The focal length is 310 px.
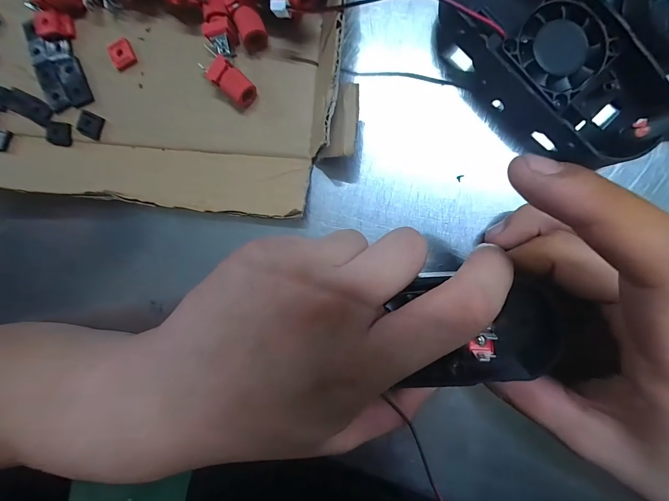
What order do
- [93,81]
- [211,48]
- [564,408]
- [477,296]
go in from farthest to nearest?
[93,81], [211,48], [564,408], [477,296]

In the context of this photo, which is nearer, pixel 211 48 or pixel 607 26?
pixel 607 26

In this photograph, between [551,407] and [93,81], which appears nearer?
[551,407]

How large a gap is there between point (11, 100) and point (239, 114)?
144mm

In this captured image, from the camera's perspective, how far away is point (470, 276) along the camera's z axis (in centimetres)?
10.6

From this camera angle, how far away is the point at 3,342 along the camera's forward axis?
0.218m

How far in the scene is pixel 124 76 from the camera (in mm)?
180

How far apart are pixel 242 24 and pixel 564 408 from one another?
0.231 meters

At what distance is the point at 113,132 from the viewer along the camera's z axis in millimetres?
186

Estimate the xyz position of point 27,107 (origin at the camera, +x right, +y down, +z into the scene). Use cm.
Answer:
(-18.7, -8.8, 18.7)

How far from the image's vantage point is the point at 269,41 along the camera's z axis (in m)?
0.166

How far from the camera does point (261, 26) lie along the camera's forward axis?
159 millimetres

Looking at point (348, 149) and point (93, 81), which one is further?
point (93, 81)

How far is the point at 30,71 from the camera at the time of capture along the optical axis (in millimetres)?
190

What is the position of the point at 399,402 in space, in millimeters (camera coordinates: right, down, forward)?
(30, 69, 139)

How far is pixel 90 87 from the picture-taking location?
0.601 feet

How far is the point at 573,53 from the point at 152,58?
0.217m

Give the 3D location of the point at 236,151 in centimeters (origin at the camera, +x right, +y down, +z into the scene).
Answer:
(-5.7, -5.8, 18.0)

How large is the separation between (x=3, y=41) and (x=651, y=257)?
338 millimetres

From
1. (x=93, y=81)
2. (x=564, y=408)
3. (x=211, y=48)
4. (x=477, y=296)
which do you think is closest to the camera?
(x=477, y=296)

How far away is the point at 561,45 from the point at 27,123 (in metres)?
0.295

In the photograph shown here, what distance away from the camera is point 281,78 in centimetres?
16.8

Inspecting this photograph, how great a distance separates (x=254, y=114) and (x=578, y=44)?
157 millimetres
